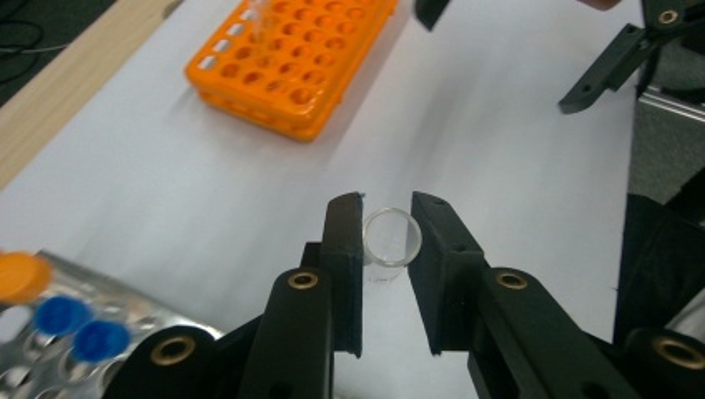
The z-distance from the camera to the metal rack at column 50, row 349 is 18.7 cm.
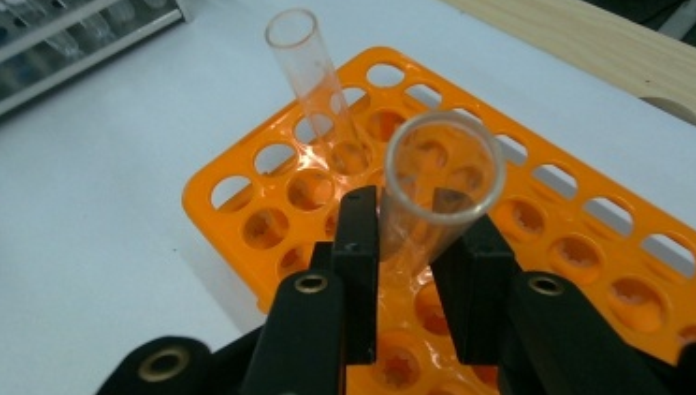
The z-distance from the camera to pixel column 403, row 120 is 17.9 cm.
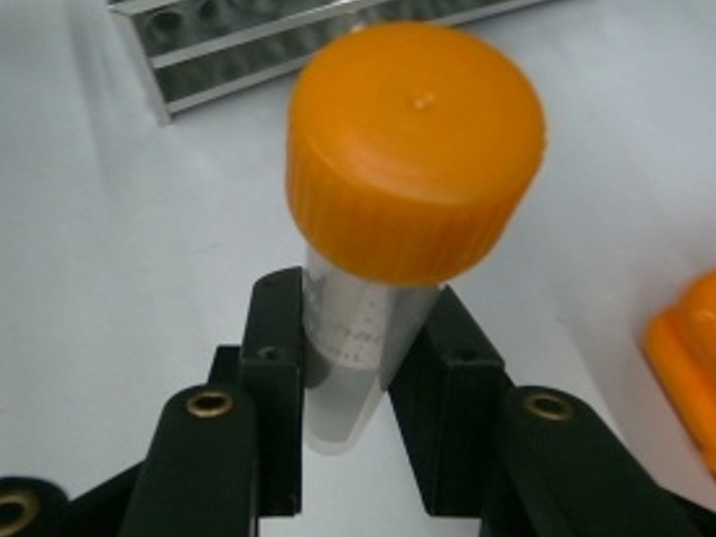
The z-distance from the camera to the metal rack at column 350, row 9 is 25.4 cm.
